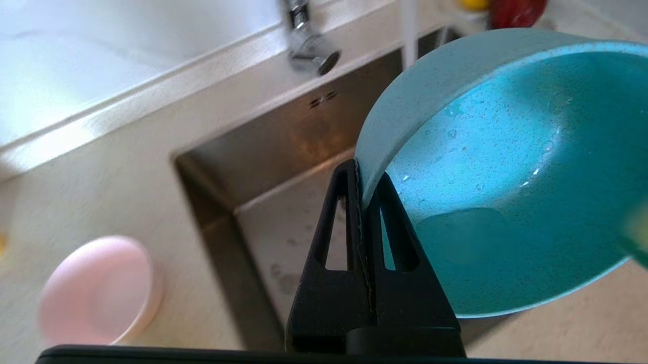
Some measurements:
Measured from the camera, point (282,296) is 22.9 inches away.
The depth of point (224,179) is 22.1 inches.
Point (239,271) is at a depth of 19.3 inches.
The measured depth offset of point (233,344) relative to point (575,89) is 8.6 inches.
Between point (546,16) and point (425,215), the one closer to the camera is point (425,215).
